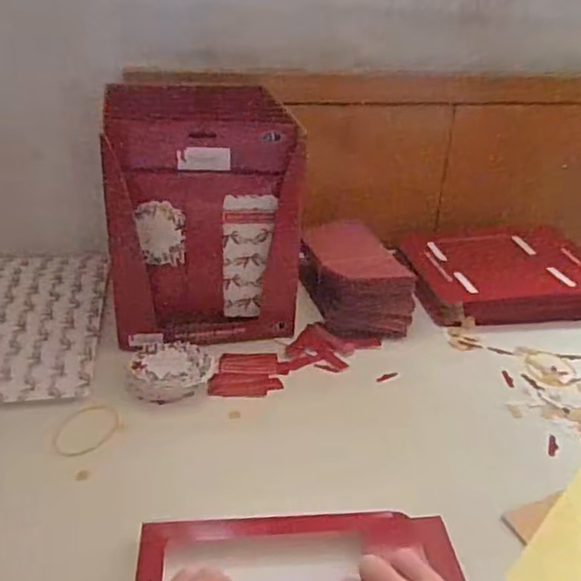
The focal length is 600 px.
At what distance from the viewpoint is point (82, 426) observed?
1.824ft

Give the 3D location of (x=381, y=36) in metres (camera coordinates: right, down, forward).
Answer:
(0.126, -0.351, 0.828)

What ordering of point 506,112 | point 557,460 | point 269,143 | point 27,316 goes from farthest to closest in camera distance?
point 506,112 > point 27,316 > point 269,143 > point 557,460

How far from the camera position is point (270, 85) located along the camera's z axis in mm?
829

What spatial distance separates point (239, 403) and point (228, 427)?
3.1cm

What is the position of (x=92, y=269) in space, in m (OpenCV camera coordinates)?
(-0.266, -0.027, 0.804)

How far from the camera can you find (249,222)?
2.137 feet

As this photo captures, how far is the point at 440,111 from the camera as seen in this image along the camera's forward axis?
0.893 m

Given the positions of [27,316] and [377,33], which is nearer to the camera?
[27,316]

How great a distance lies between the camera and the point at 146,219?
629mm

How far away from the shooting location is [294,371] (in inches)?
25.55

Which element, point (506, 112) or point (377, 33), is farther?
point (506, 112)

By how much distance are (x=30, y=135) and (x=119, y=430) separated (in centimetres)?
47.0

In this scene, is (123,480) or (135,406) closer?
(123,480)

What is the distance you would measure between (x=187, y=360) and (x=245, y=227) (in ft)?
0.515

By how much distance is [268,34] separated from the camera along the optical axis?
0.801 m

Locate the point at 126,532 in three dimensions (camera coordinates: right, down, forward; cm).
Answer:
(-13.2, 19.5, 48.2)

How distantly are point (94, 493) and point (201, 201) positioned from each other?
307 mm

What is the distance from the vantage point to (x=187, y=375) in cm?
59.8

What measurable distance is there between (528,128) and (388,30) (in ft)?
0.981

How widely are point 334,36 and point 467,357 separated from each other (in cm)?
46.5

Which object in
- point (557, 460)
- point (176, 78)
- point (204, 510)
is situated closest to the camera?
point (204, 510)

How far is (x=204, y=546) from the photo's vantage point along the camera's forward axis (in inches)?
17.62
